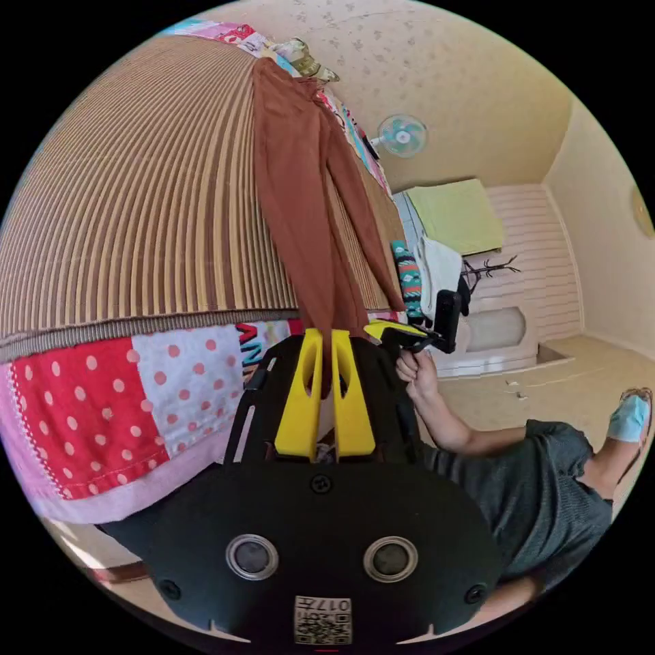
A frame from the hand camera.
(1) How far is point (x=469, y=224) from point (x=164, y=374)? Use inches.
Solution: Looks like 125.2 in.
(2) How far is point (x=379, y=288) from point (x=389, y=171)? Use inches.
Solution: Looks like 92.8 in.
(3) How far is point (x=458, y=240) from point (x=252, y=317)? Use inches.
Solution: Looks like 115.8 in.
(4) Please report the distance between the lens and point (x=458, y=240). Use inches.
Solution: Roughly 83.1 in from the viewpoint.
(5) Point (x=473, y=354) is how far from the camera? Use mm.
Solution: Somewhere near 2747 mm.
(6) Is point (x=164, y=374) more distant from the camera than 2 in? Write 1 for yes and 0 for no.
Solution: 1
